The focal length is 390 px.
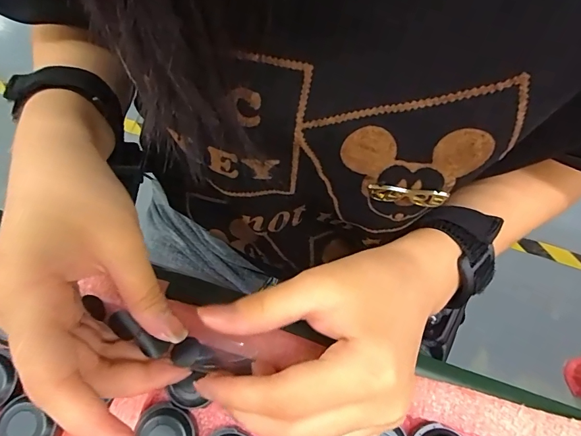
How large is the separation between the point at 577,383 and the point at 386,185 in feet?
3.34

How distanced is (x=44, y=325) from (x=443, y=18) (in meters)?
0.17

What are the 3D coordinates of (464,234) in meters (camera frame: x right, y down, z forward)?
(0.093, 0.009, 0.210)

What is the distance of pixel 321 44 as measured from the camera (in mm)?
146

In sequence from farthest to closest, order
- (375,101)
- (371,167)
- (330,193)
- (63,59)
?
(63,59) → (330,193) → (371,167) → (375,101)

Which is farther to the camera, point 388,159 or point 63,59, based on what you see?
point 63,59

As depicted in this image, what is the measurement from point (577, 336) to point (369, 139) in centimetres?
123.1

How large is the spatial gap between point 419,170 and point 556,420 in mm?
138

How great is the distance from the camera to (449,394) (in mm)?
189

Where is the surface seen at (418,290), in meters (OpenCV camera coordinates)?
(0.058, 0.033, 0.178)

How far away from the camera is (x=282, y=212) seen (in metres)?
0.24

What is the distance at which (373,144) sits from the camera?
0.17 m

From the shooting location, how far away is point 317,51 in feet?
0.49

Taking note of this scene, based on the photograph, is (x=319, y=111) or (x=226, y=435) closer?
(x=319, y=111)

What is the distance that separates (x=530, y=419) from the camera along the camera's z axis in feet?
0.61

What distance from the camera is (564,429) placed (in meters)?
0.18

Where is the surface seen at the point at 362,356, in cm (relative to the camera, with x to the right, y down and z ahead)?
(2.6, 5.0, 14.0)

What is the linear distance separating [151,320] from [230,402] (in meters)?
0.05

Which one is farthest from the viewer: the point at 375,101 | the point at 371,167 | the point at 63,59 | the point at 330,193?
the point at 63,59

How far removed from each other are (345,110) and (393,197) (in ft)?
0.17

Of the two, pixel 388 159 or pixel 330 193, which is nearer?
pixel 388 159

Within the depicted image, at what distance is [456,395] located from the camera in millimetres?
189

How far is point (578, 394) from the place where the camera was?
878mm
